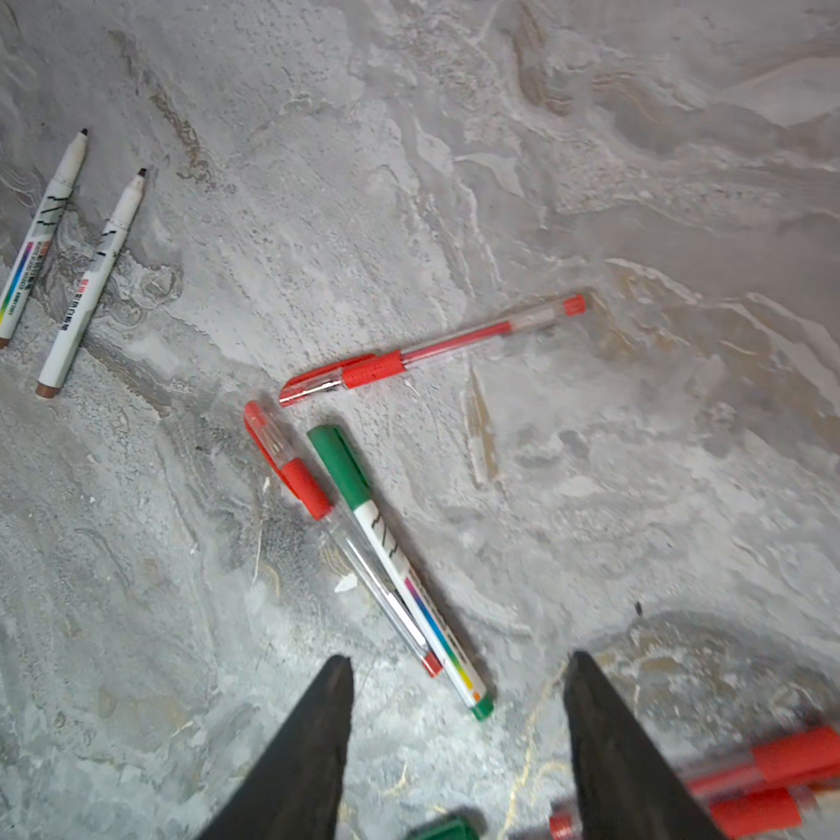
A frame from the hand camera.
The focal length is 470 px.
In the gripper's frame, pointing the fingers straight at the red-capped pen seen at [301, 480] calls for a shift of 7.2 cm left and 4.0 cm down.
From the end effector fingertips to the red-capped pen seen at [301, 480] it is 15.0 cm.
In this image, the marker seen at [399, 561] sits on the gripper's left.
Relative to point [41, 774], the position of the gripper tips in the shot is higher.
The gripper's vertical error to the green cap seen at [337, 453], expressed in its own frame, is 2.7 cm down.
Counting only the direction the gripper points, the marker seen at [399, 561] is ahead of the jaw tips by 9.8 cm.
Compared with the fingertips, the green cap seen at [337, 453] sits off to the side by 5.3 cm left.
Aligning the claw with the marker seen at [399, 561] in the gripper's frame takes 2.4 cm left and 6.2 cm down.
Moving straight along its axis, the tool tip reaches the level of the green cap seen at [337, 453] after 12.7 cm.
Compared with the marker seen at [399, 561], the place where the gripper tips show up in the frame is lower.
